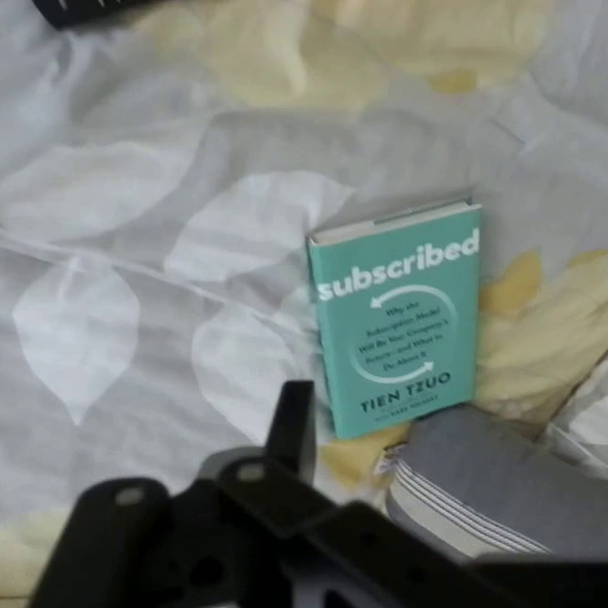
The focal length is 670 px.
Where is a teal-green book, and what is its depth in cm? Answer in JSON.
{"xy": [397, 264], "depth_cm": 61.0}
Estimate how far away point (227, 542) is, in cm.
11.3
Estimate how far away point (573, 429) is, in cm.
79.8
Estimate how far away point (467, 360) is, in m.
0.703
